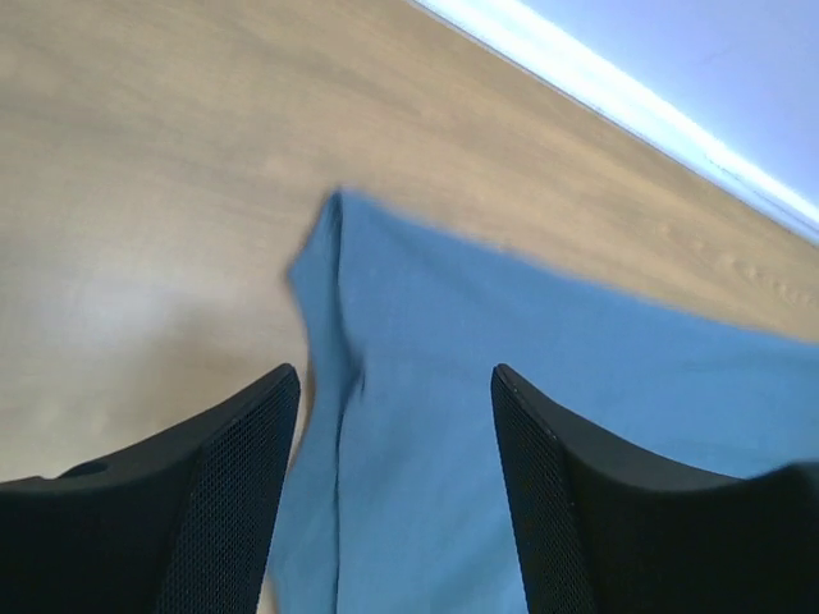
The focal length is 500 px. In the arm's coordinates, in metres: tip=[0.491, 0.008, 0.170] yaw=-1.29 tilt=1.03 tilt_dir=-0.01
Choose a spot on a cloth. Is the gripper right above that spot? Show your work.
Cloth: pixel (393, 525)
Where the gripper would land: (286, 361)
Gap right in the image: about 0.068 m
Gap up in the image: about -0.106 m
Image right, in the arm's axes = (cos(yaw), sin(yaw)) = (cos(-1.29), sin(-1.29)) = (0.277, -0.961)
Image up, in the arm's axes = (-sin(yaw), cos(yaw)) = (0.961, 0.277)
Move = gap right * image right + gap up * image up = 0.068 * (0.277, -0.961) + (-0.106) * (0.961, 0.277) = (-0.083, -0.095) m
Goal = tip + move = (0.491, 0.008) + (-0.083, -0.095) = (0.408, -0.087) m
Length of the move = sqrt((-0.083)^2 + (-0.095)^2) = 0.126 m
Lined up (within 0.02 m)? 0.126 >= 0.02, so no
